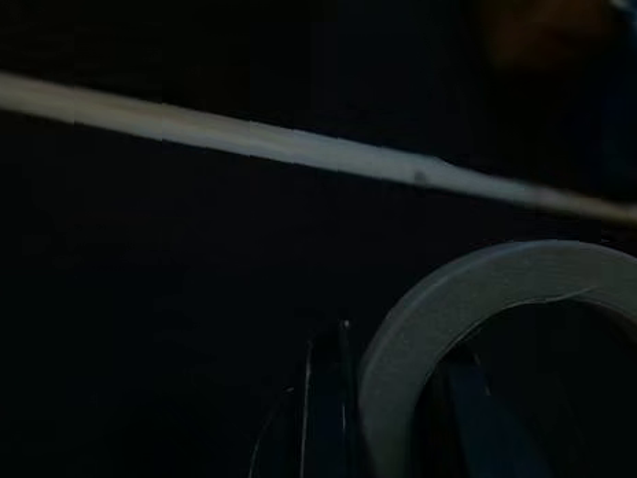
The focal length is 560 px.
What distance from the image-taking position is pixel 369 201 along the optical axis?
871mm

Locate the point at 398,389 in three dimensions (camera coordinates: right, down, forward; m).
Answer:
(0.011, 0.021, 0.078)

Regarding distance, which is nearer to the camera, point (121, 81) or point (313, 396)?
point (313, 396)

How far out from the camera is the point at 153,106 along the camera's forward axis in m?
0.89

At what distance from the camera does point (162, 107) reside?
2.937ft

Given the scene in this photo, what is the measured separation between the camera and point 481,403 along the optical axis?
0.239ft

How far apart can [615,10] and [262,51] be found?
21.99 inches

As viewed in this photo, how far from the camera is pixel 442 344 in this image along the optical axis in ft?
0.26

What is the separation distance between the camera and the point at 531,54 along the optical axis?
3.275ft

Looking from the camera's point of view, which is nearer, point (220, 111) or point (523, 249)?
point (523, 249)

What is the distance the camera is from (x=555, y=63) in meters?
1.01

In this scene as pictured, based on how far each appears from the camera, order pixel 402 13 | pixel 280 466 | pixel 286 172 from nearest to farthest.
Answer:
pixel 280 466 < pixel 286 172 < pixel 402 13

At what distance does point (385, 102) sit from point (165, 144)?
37.7 centimetres

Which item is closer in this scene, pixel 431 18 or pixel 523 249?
pixel 523 249

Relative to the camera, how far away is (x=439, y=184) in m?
0.91

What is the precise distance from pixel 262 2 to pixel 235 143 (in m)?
0.33

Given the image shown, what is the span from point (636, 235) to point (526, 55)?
37.2cm

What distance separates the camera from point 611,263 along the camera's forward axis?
0.257ft

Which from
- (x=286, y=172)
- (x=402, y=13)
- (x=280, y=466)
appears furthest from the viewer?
(x=402, y=13)

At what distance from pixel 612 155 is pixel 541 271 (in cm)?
93.1

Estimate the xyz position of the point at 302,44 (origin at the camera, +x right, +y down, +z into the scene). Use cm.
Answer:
(-2.7, -34.6, 100.6)

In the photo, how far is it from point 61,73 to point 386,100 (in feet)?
1.73

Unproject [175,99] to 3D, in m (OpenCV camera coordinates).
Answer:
(-0.228, -0.222, 0.906)
